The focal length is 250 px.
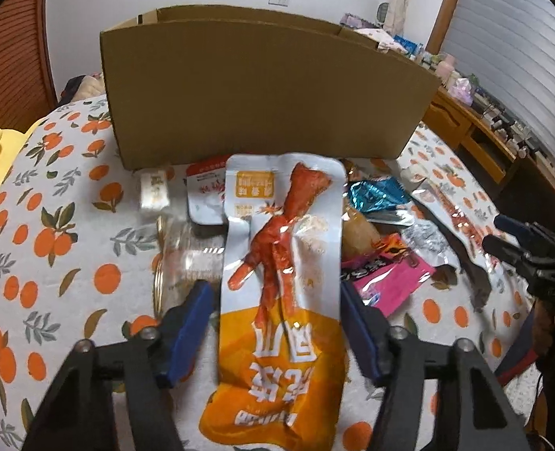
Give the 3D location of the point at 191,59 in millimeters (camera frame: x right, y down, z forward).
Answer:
(-56, -106, 123)

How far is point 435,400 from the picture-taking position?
4.43 inches

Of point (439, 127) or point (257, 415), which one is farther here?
point (439, 127)

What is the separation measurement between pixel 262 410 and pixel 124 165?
8.06 inches

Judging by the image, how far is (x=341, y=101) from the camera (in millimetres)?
185

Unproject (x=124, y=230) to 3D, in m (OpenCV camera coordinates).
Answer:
(-0.109, 0.004, 0.149)

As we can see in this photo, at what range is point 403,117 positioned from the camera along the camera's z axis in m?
0.22

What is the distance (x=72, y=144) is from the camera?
0.19m

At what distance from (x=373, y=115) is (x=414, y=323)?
0.19 m

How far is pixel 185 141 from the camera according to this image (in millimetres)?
179

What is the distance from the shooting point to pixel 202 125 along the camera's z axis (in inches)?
6.77

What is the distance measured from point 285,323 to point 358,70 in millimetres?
187

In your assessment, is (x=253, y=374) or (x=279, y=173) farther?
(x=279, y=173)

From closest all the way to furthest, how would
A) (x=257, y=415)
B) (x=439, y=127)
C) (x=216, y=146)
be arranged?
(x=257, y=415), (x=216, y=146), (x=439, y=127)

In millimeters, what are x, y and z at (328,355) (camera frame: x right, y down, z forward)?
(24, 61, 102)

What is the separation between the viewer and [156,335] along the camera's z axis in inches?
2.75

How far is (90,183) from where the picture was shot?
16.6cm

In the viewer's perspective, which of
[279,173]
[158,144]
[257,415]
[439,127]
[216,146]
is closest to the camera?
[257,415]

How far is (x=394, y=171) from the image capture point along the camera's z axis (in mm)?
261

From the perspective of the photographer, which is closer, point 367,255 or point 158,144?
point 367,255

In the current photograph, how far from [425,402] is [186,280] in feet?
0.59

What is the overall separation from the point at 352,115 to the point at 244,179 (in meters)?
0.13

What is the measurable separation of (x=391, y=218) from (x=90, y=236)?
0.762ft
